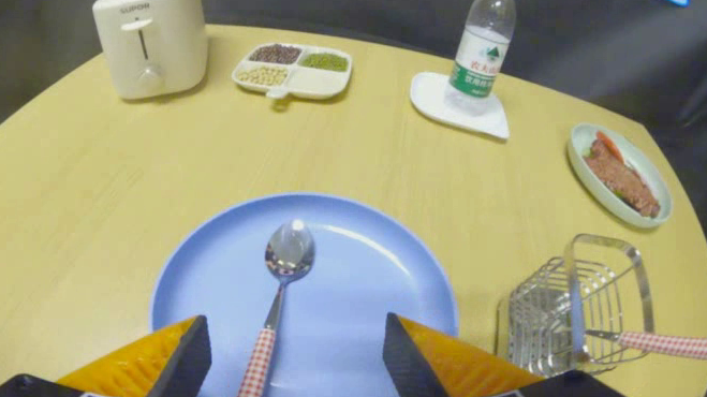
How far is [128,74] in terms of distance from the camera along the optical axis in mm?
350

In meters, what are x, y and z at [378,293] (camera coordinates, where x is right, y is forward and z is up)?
(0.020, 0.254, -0.081)

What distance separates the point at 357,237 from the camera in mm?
284

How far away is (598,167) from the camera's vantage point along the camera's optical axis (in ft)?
1.244

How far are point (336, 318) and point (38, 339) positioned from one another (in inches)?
9.76

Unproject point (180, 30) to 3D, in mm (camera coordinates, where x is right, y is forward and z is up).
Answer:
(-200, 338, 232)

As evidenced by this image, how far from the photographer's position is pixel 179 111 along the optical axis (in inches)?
15.08

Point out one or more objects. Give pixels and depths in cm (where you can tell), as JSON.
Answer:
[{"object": "wire holder", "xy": [592, 299]}, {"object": "worktop", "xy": [41, 216], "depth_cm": 24.6}, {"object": "fork", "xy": [643, 341]}, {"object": "spoon", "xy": [270, 312], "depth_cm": 21.5}, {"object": "blue plate", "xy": [363, 291], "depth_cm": 25.3}]

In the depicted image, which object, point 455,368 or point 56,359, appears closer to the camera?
point 455,368

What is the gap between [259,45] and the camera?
0.534 metres

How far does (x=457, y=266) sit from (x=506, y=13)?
1.113 ft

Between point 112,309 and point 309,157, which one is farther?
point 309,157

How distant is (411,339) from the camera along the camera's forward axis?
0.126 metres

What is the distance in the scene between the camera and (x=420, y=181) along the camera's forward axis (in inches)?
13.93

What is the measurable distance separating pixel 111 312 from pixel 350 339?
0.599 feet

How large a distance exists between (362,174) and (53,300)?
32.1cm

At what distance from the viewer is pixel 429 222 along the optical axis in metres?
0.320

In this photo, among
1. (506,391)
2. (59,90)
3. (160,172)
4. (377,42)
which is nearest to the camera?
(506,391)
